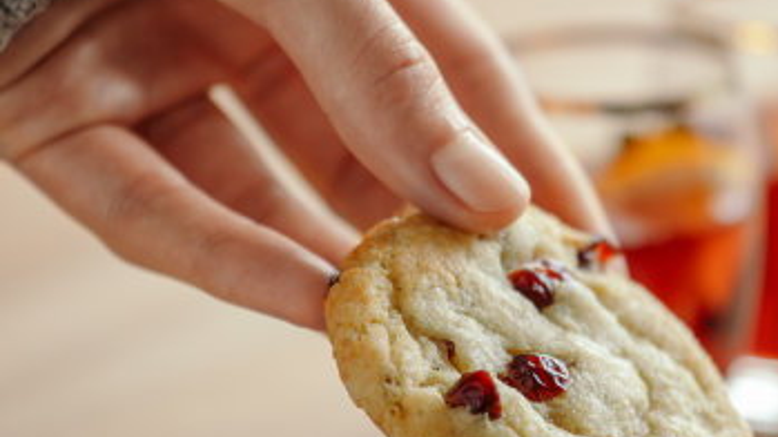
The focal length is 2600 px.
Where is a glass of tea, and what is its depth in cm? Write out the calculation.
Position in the image: (663, 161)
Edge pixels: (596, 27), (747, 340)
Size in the image = sqrt((747 - 596)**2 + (340 - 27)**2) = 348 px
Physical size ~ 7.5 cm
Depth = focal length * physical size / size in the image = 2600 * 7.5 / 348 = 56.0 cm
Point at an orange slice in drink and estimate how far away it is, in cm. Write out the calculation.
Position in the image: (672, 179)
Edge pixels: (600, 190), (750, 166)
Size in the image = sqrt((750 - 600)**2 + (190 - 166)**2) = 152 px
Physical size ~ 3.3 cm
Depth = focal length * physical size / size in the image = 2600 * 3.3 / 152 = 56.4 cm
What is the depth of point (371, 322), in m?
0.443
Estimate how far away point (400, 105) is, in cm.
46.9
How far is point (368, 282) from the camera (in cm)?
45.1
